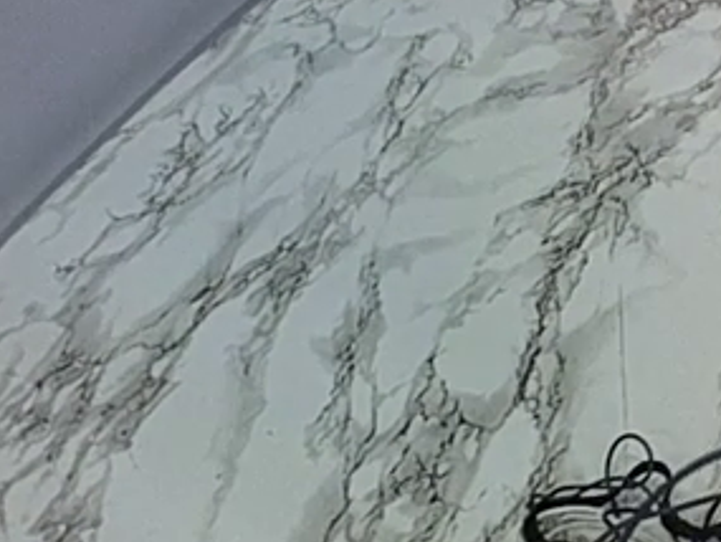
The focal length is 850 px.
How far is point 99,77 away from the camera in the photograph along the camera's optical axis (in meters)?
0.647

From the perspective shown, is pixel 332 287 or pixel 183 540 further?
pixel 332 287

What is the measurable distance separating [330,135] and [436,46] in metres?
0.107

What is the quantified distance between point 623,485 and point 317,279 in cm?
20.8

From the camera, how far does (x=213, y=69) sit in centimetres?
65.6

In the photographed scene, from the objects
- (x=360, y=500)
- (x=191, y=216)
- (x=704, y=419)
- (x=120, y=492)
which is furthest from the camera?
(x=191, y=216)

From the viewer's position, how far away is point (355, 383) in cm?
42.8

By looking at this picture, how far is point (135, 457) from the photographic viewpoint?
17.22 inches

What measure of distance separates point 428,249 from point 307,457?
0.135 metres

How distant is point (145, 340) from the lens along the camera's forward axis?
0.490 meters

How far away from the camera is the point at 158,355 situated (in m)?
0.478

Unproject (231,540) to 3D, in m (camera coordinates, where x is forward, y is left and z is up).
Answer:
(0.391, 0.064, -0.126)

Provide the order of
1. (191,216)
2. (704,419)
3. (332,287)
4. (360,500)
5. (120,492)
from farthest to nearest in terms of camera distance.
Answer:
(191,216)
(332,287)
(120,492)
(360,500)
(704,419)

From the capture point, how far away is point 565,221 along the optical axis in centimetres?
45.6

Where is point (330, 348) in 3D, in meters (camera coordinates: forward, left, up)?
(0.447, 0.016, -0.040)

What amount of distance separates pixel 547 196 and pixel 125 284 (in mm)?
264

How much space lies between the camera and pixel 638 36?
21.39 inches

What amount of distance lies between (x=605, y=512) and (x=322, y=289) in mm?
202

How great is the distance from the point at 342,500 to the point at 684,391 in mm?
166

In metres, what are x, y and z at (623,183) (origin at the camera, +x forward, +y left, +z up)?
(0.462, -0.147, 0.049)

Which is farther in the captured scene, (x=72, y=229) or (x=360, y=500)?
(x=72, y=229)

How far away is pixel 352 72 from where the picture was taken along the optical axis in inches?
23.57

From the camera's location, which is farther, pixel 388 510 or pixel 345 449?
pixel 345 449
